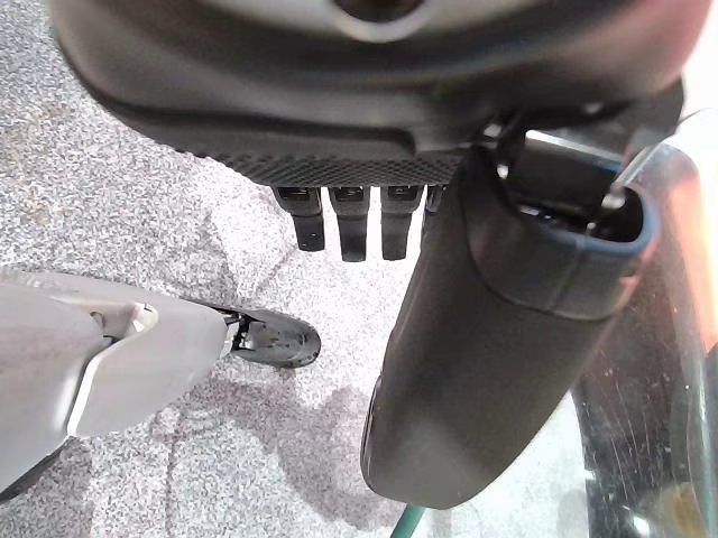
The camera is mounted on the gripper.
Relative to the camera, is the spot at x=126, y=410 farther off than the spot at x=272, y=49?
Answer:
yes
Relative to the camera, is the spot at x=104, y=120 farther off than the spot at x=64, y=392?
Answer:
yes
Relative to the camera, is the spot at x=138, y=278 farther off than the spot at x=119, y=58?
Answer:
yes
